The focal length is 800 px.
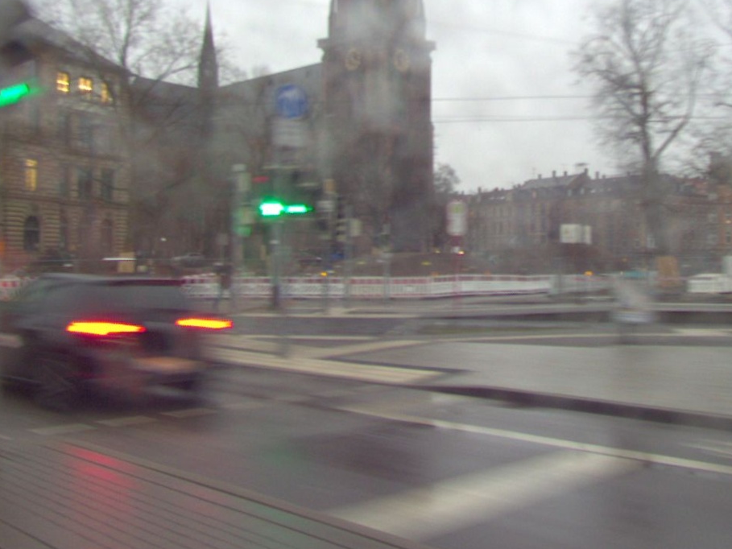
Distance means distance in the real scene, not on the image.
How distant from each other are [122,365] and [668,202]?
164 feet

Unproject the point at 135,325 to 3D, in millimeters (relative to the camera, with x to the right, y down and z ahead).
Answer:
(-2128, 462, 7685)

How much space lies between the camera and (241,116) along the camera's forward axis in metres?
52.5

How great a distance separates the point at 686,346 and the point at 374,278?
114ft

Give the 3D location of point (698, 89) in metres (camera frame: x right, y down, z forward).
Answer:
(20.06, -10.77, 46.72)

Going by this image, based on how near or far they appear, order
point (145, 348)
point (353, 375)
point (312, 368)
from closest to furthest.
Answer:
point (145, 348) < point (353, 375) < point (312, 368)

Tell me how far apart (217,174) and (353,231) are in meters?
23.7

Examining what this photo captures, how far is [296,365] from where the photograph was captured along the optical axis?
13.2 meters

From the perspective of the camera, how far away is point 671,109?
154ft

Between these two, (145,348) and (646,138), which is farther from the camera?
(646,138)

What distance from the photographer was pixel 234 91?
6042cm

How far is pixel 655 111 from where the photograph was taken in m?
49.0

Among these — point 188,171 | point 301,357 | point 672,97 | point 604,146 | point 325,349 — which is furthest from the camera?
point 188,171

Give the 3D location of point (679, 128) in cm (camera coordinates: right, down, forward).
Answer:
(2032, -917, 5044)

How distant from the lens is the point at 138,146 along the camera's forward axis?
54.2 metres

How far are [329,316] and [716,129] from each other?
34.3 metres

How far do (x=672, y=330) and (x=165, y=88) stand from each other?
46.6m

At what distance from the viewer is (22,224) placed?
66568 millimetres

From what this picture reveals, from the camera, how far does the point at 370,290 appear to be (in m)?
39.5

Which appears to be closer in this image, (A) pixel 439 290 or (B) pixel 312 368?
(B) pixel 312 368

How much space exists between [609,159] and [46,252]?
1817 inches

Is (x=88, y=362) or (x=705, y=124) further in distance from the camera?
(x=705, y=124)

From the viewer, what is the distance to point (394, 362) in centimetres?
1296
